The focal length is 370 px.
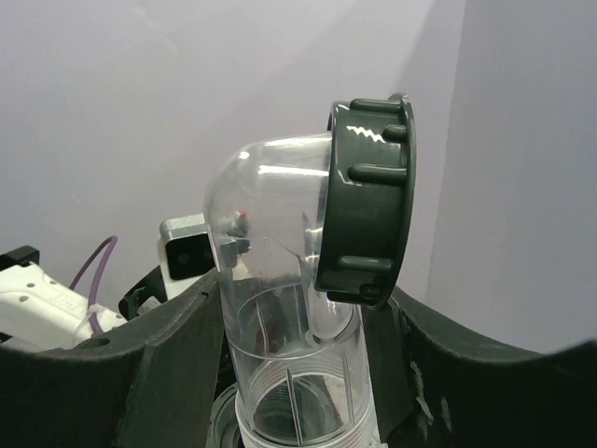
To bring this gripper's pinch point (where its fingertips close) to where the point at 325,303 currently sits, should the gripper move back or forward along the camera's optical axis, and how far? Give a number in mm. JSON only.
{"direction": "back", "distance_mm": 35}

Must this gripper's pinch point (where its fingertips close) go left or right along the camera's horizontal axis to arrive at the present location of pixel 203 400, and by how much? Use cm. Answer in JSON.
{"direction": "left", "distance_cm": 2.7}

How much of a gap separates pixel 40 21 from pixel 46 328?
18.79 inches

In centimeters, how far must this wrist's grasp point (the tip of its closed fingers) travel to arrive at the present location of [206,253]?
12.8

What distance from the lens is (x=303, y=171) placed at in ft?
0.331

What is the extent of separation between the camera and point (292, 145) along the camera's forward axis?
0.344 feet

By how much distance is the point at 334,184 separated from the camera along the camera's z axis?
0.289ft

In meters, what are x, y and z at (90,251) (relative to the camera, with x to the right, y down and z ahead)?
(-0.393, 0.044, 0.685)

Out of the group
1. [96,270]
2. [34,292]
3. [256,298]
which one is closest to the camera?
[256,298]

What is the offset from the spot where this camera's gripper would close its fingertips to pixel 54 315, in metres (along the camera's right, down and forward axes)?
(-0.245, 0.068, 0.217)

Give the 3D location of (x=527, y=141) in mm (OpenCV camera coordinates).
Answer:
(446, -169, 707)

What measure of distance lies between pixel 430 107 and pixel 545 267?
0.418 m

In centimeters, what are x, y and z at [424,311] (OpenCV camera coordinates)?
(3.3, 2.2, 9.6)

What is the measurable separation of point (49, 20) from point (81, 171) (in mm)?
234

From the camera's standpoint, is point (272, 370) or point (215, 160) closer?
point (272, 370)

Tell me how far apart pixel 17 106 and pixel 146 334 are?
0.682 meters

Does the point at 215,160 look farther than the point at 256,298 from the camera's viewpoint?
Yes

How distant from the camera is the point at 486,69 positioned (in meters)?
0.766

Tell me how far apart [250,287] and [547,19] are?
80.1 centimetres

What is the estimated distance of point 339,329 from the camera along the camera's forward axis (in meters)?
0.120

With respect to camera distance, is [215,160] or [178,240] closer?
[178,240]

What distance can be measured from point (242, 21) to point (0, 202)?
20.47 inches

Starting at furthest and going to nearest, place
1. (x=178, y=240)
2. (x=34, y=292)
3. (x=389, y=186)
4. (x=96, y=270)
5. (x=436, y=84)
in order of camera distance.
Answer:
(x=436, y=84) → (x=96, y=270) → (x=34, y=292) → (x=178, y=240) → (x=389, y=186)

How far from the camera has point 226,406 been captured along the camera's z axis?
246mm

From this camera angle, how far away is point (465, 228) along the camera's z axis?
878mm

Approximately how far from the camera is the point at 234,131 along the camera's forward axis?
28.04 inches

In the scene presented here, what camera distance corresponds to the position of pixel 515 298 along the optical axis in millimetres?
768
